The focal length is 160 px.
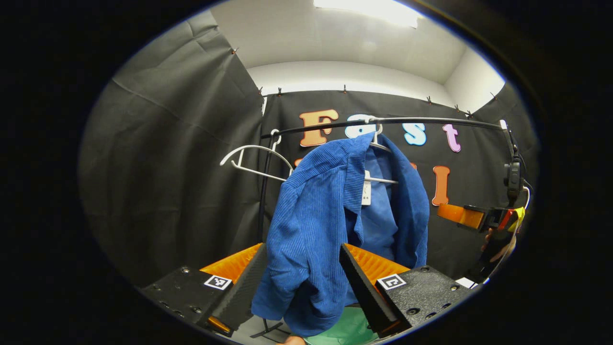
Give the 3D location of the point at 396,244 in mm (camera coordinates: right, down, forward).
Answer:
(235, 208, 306)

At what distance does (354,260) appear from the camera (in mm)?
110

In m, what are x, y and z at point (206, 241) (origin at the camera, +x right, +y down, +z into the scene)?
(-0.482, 0.369, 0.557)

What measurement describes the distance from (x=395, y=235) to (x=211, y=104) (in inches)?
34.67

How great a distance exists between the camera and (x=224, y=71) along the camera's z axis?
20.94 inches

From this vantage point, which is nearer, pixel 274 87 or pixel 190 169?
pixel 190 169

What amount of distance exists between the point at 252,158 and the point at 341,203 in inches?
35.14

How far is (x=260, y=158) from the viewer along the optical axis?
1.075 metres

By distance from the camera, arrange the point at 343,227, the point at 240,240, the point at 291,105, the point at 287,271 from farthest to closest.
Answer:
the point at 291,105, the point at 240,240, the point at 343,227, the point at 287,271

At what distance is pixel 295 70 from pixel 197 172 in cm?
174.8

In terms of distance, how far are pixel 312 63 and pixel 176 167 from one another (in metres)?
1.932

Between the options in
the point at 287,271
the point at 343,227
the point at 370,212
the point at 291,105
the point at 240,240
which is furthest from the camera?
the point at 291,105

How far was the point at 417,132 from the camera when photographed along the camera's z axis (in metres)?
0.847

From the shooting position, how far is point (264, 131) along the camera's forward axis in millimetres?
1132

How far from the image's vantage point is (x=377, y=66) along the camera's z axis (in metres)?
1.311

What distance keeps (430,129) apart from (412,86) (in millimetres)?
778

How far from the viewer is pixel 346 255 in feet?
0.423

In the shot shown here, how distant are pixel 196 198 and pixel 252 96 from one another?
2.885ft

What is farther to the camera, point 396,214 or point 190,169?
point 190,169

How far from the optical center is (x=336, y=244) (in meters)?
0.231

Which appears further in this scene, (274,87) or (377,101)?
(274,87)

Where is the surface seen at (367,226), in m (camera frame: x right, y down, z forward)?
(0.137, 0.134, 0.304)

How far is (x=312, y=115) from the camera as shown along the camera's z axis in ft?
3.397
